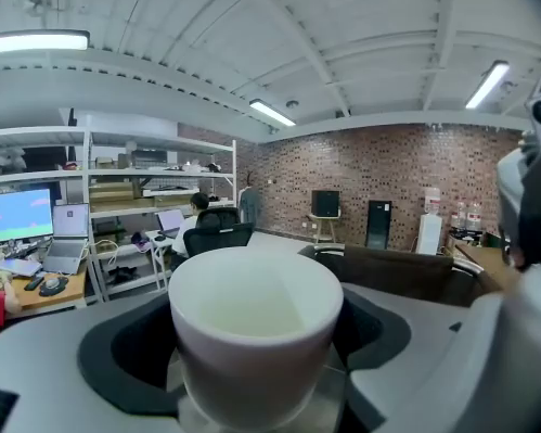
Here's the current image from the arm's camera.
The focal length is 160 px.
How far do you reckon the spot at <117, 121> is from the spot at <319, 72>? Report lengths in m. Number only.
4.05
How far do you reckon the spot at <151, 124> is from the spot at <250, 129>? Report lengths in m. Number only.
2.56
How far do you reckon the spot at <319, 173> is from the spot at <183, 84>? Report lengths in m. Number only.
3.01
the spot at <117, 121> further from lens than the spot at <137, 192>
yes
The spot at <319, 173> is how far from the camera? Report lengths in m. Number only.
3.47
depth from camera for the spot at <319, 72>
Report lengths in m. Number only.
1.61
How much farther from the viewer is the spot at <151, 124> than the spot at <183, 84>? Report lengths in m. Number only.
1.43
